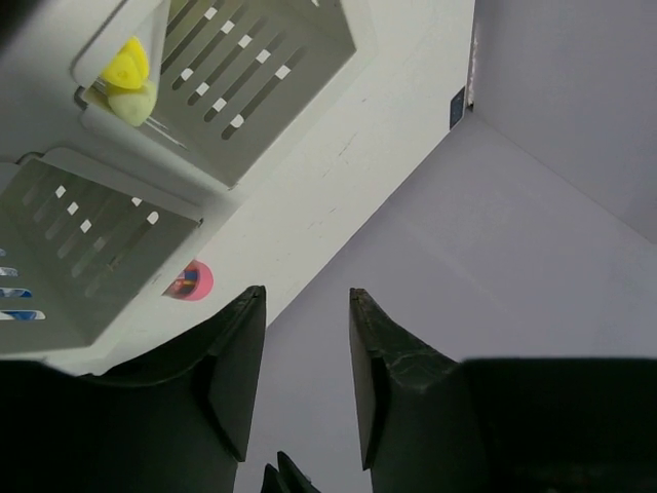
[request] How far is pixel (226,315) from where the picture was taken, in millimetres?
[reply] 111
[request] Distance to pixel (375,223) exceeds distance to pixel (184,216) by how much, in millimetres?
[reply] 652
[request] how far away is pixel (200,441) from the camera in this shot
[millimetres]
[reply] 73
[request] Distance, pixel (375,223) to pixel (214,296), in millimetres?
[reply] 390
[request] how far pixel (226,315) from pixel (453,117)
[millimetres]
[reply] 688
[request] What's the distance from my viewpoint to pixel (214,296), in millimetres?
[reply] 530
